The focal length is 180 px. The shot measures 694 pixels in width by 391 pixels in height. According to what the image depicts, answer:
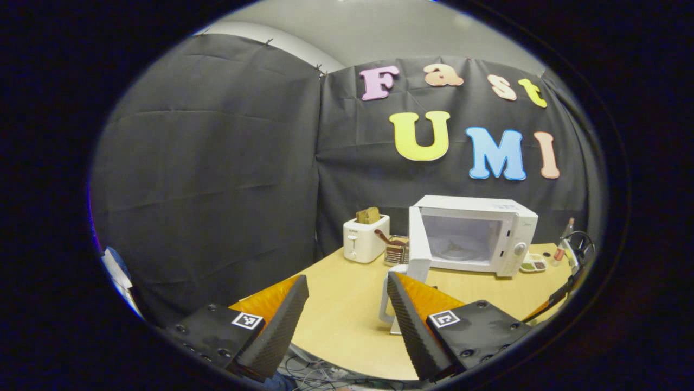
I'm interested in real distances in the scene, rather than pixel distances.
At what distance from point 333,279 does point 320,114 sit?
1.18 meters

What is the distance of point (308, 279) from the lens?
53.3cm

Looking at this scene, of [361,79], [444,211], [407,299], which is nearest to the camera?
[407,299]

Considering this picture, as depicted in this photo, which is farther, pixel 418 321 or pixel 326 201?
pixel 326 201

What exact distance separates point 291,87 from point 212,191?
2.851 feet

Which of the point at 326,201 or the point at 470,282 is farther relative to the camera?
the point at 326,201

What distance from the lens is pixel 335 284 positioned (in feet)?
1.67

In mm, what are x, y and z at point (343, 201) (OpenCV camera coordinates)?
(-22, 13, 1098)

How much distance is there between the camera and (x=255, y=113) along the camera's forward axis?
27.66 inches

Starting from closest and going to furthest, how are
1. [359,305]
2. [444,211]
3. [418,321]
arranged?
1. [418,321]
2. [359,305]
3. [444,211]

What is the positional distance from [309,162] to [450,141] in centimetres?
84.5

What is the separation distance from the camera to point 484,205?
449mm

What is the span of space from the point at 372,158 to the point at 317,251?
2.542 ft

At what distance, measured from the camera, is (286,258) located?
0.88 m

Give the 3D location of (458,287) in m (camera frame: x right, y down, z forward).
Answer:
(0.361, 0.324, 0.406)

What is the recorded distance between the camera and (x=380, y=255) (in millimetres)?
715

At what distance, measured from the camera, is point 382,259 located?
26.65 inches

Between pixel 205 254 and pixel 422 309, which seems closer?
pixel 422 309

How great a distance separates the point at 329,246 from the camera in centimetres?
117.7

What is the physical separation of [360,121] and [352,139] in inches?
6.00

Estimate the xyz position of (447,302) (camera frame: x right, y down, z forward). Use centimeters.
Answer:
(6.3, 7.3, 7.6)

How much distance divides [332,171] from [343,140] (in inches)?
9.44

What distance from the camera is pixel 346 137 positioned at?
1.05 m
